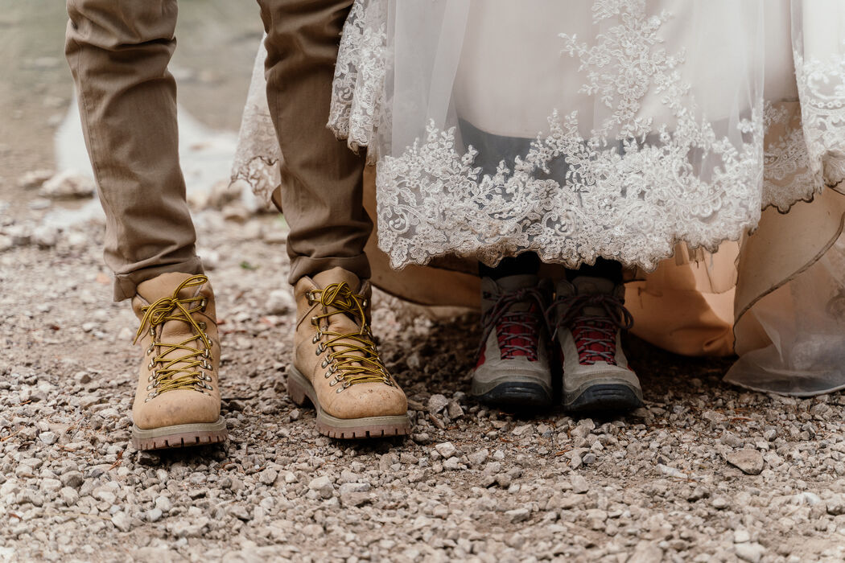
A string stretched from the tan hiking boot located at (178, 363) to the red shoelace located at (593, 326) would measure 0.48 m.
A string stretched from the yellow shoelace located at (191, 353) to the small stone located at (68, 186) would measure 1.14 m.
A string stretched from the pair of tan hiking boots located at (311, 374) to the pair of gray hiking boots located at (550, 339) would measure 0.29 m.
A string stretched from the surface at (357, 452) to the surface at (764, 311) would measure 0.53 m.
